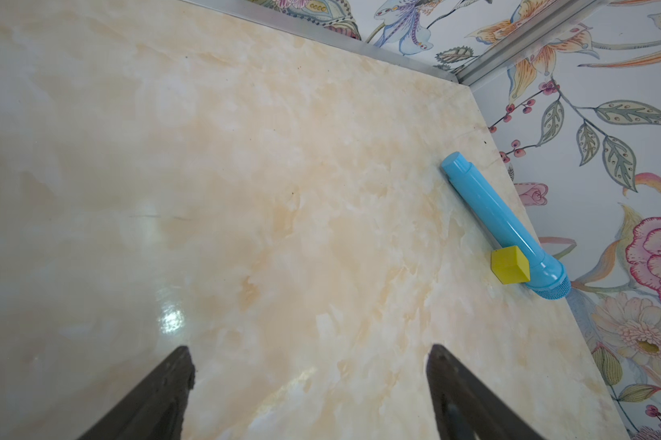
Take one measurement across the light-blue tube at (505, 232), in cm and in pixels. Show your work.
Real size: about 23.5 cm
Endpoints: (442, 161), (563, 296)
Size in pixels = sqrt((563 - 442)^2 + (296 - 161)^2) = 181 px
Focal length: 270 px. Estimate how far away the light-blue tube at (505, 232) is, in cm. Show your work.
Distance = focal length * real size / size in pixels = 270 * 23.5 / 181 = 35.1 cm
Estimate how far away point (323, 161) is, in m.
0.218
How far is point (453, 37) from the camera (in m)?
0.439
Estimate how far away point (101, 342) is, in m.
0.108
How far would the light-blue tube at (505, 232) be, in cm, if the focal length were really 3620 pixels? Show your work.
Distance = focal length * real size / size in pixels = 3620 * 23.5 / 181 = 470.0 cm
